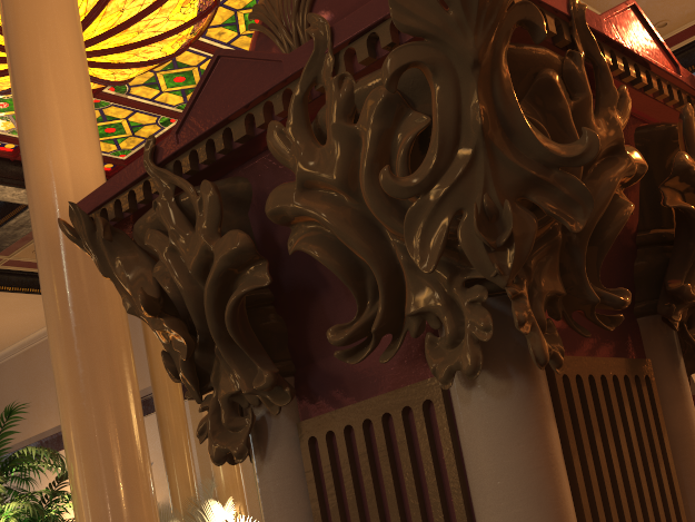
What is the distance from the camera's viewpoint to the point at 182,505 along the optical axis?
11159 mm

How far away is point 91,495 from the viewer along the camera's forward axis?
13.3 feet

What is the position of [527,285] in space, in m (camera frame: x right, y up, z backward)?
(0.12, -0.02, -0.66)

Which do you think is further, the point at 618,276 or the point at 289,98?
the point at 618,276

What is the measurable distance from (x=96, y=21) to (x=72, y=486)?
5.15 meters

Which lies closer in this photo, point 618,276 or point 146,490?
point 618,276

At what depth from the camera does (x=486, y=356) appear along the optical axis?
669 mm

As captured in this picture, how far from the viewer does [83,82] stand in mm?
4721

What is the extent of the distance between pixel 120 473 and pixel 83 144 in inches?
59.3

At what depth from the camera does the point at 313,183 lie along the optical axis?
70 centimetres

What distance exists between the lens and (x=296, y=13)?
84 cm

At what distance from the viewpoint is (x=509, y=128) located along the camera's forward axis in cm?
64

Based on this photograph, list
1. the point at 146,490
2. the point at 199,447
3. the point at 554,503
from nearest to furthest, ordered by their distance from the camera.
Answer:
the point at 554,503
the point at 146,490
the point at 199,447

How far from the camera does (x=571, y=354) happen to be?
2.48 feet

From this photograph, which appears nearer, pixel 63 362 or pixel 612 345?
pixel 612 345

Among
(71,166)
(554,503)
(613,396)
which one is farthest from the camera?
(71,166)

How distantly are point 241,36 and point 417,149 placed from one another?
31.4ft

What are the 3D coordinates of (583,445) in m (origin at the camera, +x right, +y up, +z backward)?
(0.18, -0.14, -0.71)

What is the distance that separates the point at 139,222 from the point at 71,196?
377 cm

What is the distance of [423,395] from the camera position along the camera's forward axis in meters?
0.71

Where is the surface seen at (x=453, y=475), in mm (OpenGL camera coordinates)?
(79, -155, -686)

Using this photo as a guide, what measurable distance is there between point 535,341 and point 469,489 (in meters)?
0.12

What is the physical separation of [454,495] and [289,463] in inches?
6.6
